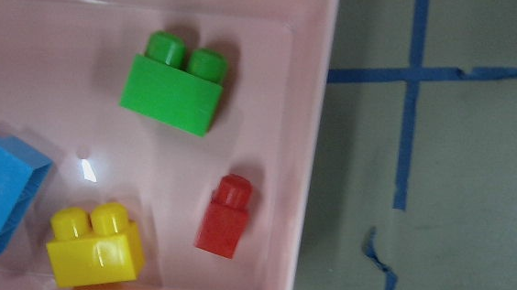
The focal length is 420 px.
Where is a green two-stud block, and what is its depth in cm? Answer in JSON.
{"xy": [165, 92], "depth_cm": 29.1}
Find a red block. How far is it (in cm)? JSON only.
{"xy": [225, 222], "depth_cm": 31.2}
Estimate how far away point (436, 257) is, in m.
0.343
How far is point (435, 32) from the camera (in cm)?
30.4
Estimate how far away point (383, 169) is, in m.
0.329
